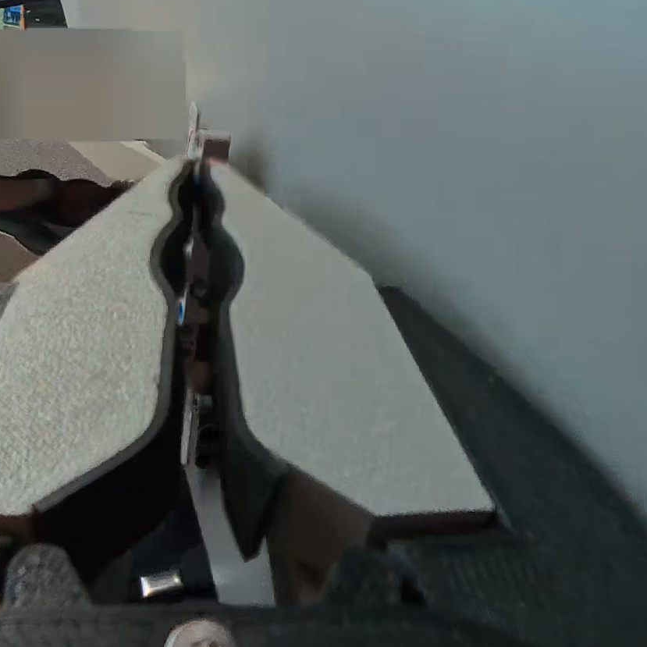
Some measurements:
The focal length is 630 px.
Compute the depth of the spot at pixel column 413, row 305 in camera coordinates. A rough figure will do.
4 inches
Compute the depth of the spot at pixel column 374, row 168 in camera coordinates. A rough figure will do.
5 inches
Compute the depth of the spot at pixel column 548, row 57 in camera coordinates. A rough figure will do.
3 inches
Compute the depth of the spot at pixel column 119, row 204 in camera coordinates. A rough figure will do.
4 inches
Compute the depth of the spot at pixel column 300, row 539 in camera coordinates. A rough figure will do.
3 inches
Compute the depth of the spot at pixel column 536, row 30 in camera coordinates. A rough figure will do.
3 inches
